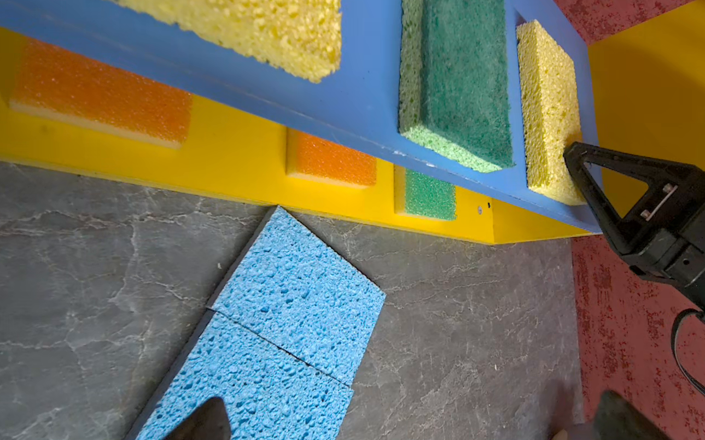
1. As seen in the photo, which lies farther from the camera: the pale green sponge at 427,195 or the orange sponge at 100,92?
It's the pale green sponge.
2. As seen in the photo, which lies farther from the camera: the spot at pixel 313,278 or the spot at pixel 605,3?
It's the spot at pixel 605,3.
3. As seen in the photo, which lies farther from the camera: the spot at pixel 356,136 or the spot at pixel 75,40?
It's the spot at pixel 356,136.
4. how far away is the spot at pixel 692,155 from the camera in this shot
The spot at pixel 692,155 sits about 11.4 in away.
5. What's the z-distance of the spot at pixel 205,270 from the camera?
About 10.0 in.
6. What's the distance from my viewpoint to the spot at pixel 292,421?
That's 10.2 in.
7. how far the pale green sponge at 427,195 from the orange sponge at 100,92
About 9.6 in.
